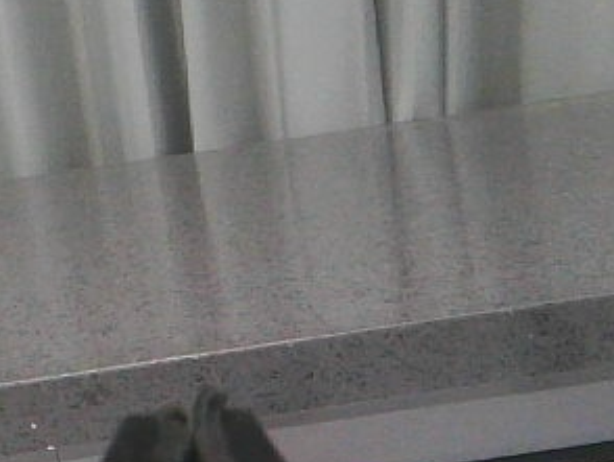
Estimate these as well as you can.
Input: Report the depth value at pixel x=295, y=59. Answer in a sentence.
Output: Pixel x=295, y=59 sits 113.9 cm from the camera.
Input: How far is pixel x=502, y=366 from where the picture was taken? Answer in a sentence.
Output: In this image, the depth of pixel x=502, y=366 is roughly 54.7 cm.
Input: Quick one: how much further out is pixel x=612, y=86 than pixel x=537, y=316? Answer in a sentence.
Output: In this image, pixel x=612, y=86 is behind pixel x=537, y=316 by roughly 68.5 cm.
